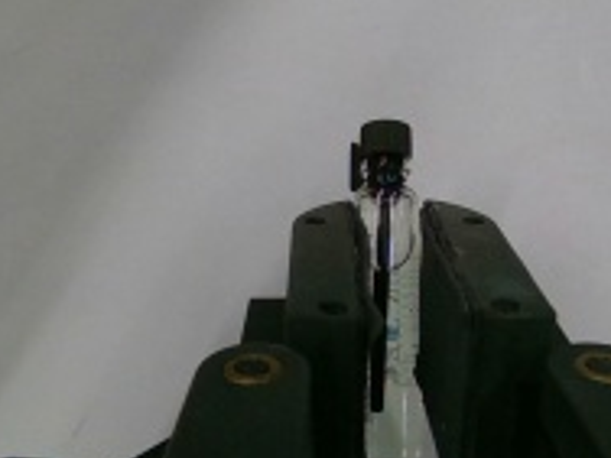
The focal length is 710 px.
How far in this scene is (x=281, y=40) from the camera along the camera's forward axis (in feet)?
0.518

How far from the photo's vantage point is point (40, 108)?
15.5cm

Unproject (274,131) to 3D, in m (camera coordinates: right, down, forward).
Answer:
(-0.006, -0.020, 0.149)

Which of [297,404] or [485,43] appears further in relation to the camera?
[485,43]

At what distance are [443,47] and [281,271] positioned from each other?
0.062m

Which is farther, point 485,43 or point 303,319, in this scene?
point 485,43

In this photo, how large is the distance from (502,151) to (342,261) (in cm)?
6.6

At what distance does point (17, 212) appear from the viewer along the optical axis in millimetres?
146

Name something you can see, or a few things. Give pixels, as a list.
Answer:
- small clear glass vial [391, 277]

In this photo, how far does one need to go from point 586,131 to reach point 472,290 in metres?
0.078

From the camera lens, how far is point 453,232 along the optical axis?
95 millimetres

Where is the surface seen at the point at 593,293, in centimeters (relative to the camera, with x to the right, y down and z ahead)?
(5.4, 1.2, 12.9)

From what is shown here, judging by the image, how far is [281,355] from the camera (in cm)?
7.5

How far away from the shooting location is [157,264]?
139 mm

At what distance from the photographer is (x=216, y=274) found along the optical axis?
13.7cm

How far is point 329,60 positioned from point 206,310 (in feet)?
0.200

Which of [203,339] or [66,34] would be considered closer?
[203,339]

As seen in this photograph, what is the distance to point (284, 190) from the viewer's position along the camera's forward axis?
0.143 m
